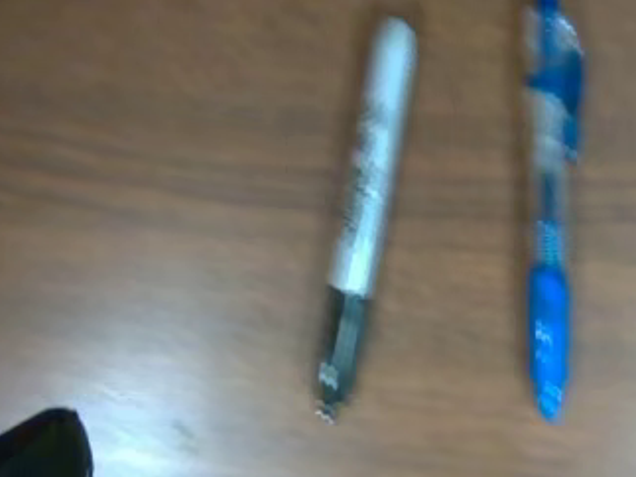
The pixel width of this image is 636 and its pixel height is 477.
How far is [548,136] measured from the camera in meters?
0.185

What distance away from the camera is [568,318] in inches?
8.06

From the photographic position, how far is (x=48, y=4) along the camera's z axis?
0.706ft

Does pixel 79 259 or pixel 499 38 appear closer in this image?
pixel 499 38

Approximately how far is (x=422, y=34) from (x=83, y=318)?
159 millimetres

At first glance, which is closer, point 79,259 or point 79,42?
point 79,42

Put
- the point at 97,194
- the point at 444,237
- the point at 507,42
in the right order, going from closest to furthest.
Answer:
the point at 507,42
the point at 444,237
the point at 97,194

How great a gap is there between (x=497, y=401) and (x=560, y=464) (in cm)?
3.4

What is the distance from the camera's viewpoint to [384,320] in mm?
223

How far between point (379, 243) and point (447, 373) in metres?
0.053

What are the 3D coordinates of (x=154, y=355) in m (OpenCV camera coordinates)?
(-0.059, 0.043, 0.246)

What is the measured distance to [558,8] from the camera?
17.6 cm

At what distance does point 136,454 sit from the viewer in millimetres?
261

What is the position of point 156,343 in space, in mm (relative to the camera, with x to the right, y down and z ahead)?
(-58, 38, 244)

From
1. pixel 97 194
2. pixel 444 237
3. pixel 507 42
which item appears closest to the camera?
pixel 507 42

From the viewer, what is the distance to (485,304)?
0.213 m

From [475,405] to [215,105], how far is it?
0.137 metres

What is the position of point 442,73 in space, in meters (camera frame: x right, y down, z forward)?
(0.039, -0.051, 0.194)

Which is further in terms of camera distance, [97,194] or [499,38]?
[97,194]

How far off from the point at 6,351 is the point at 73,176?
3.07 inches

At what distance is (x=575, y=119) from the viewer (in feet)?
0.605

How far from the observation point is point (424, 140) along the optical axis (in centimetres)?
20.1

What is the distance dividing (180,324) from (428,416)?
0.096m
